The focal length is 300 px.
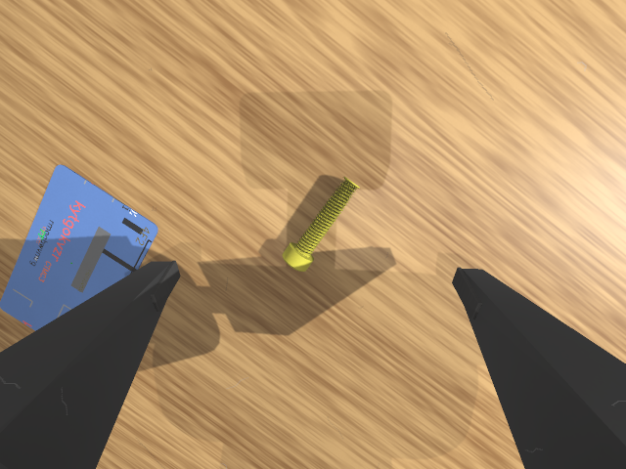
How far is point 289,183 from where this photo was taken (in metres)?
0.13

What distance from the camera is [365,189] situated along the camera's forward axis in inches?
4.93

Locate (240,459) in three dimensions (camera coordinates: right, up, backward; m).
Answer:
(-0.038, -0.119, -0.158)

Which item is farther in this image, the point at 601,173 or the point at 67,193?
the point at 67,193

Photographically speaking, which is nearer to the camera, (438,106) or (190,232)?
(438,106)

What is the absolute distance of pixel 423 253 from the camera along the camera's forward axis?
12.8cm

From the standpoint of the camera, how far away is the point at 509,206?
0.397ft

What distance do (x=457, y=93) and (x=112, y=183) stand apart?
0.15 meters

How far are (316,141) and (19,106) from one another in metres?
0.13

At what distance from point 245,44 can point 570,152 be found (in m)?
0.13

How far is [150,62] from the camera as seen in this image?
0.407 ft

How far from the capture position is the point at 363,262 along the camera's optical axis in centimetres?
13.1

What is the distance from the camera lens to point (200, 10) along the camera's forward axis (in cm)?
11.8

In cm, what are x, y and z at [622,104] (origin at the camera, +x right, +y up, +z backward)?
(11.3, 4.8, -11.0)

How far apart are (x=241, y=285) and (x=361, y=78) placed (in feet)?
0.33

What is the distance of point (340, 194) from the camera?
0.12 m

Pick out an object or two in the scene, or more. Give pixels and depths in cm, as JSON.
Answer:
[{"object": "card", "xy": [74, 249], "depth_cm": 14.3}, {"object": "bolt", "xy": [318, 228], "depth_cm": 12.1}]
